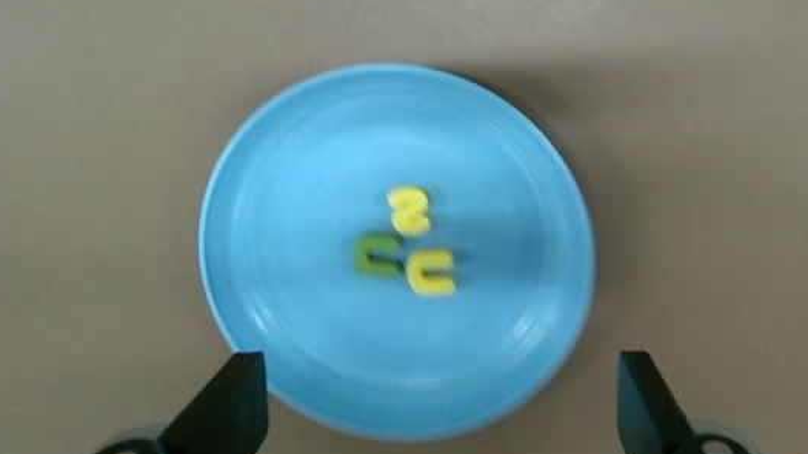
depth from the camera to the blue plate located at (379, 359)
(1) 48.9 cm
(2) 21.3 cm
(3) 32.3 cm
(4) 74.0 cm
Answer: 3
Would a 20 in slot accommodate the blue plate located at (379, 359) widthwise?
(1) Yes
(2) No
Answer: 1
